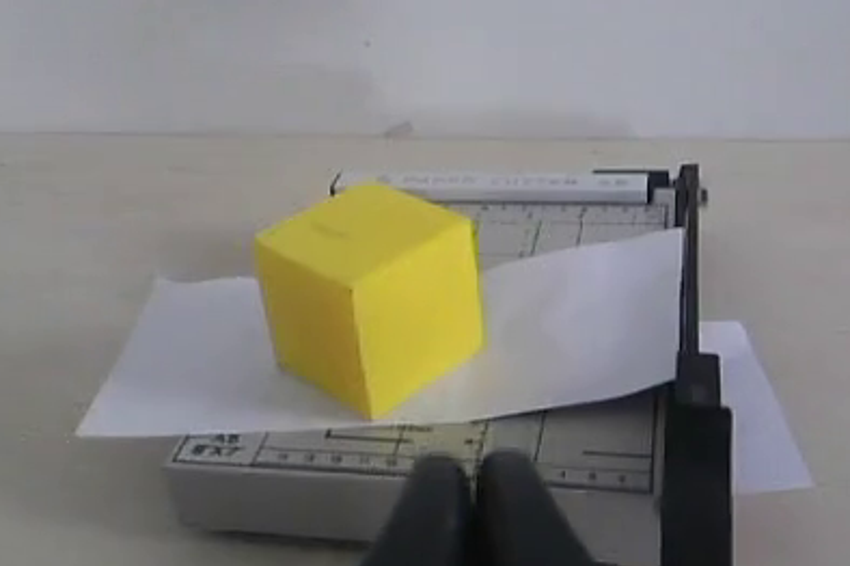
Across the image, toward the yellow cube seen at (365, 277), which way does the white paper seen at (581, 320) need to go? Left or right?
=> left
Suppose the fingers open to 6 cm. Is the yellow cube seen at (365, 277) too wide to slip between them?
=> yes
